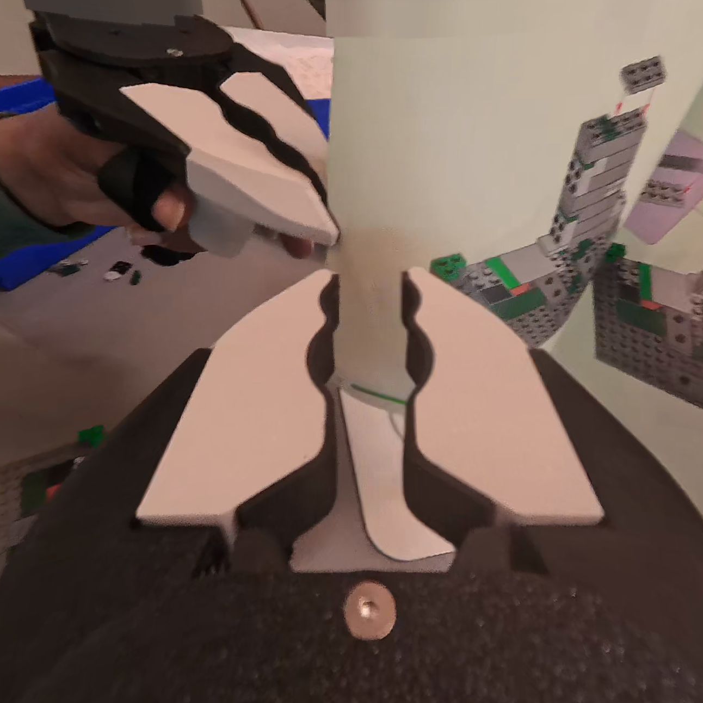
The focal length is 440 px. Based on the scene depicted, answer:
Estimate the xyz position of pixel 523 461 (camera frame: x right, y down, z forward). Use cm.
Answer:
(2.8, 1.7, 7.2)

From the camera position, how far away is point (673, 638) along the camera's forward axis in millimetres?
53

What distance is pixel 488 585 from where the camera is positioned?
0.179 feet

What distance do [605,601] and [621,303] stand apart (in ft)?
0.584

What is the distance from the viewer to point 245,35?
0.681 metres

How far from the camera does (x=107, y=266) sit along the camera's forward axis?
19.73 inches

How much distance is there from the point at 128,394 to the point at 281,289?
0.614 feet

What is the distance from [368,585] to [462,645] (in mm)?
12

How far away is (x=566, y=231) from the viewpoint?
14.5 centimetres

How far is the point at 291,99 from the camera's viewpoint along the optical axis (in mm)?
179

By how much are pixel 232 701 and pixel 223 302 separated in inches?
18.22

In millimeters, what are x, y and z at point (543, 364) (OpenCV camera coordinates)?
(40, 2, 90)

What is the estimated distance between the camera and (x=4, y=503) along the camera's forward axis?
1.131ft

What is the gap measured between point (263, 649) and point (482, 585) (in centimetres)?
2.5

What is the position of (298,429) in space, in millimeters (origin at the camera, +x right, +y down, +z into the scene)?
(-9, 13, 79)

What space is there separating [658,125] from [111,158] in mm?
203

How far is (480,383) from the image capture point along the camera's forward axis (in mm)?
86

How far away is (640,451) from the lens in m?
0.073
